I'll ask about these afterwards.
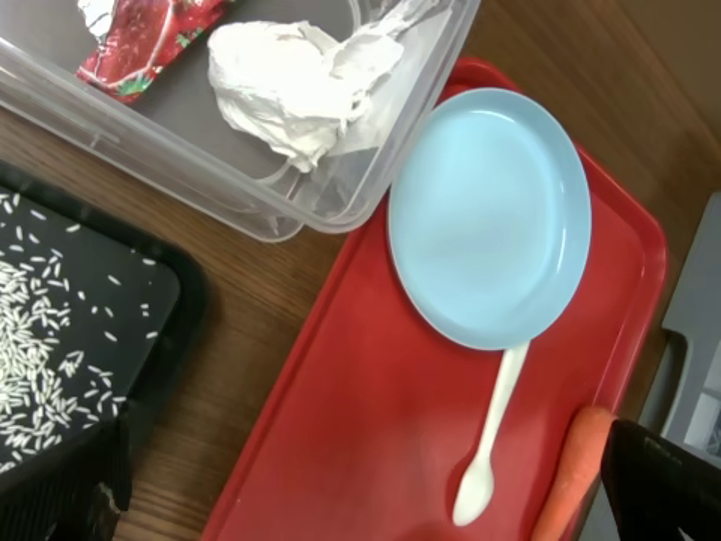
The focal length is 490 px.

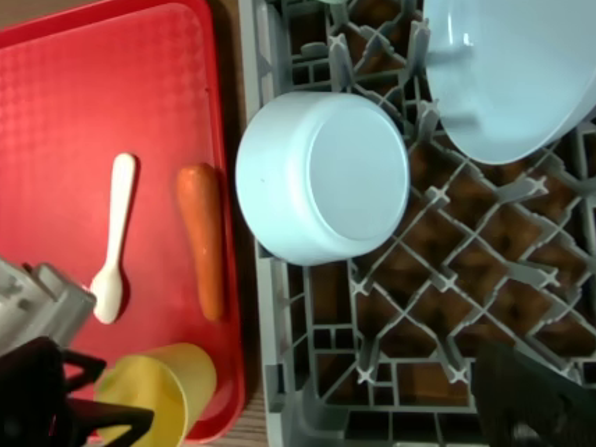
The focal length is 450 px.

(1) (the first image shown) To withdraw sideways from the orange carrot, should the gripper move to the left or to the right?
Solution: left
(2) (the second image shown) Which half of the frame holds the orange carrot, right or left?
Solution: left
